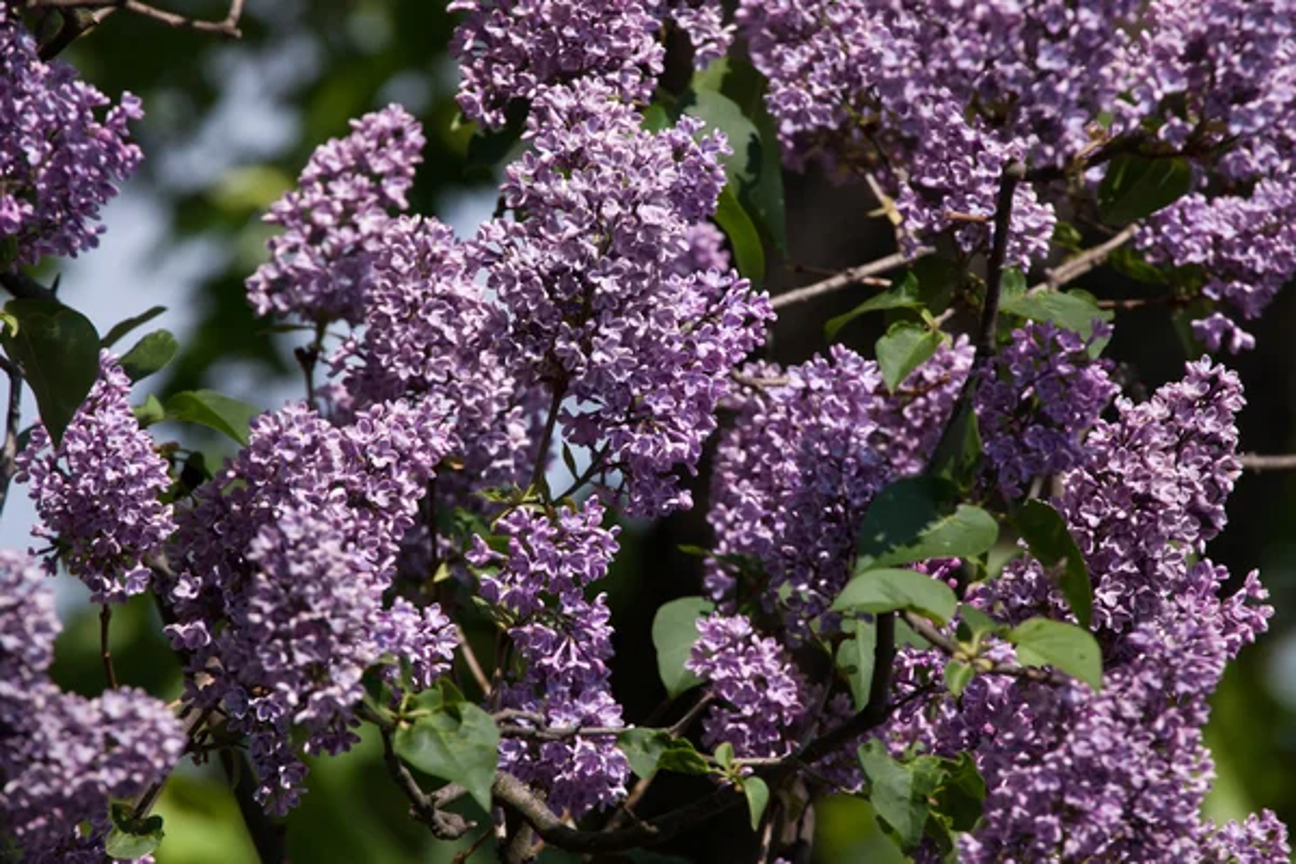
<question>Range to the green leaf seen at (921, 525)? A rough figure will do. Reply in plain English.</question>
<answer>Seen from the camera, the green leaf seen at (921, 525) lies at a depth of 91 centimetres.</answer>
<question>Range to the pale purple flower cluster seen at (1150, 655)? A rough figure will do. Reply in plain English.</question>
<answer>Seen from the camera, the pale purple flower cluster seen at (1150, 655) lies at a depth of 92 centimetres.</answer>
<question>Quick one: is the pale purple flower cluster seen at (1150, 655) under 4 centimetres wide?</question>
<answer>No</answer>
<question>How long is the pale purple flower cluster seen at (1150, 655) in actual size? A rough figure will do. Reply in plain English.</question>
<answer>The physical length of the pale purple flower cluster seen at (1150, 655) comes to roughly 18 centimetres.</answer>
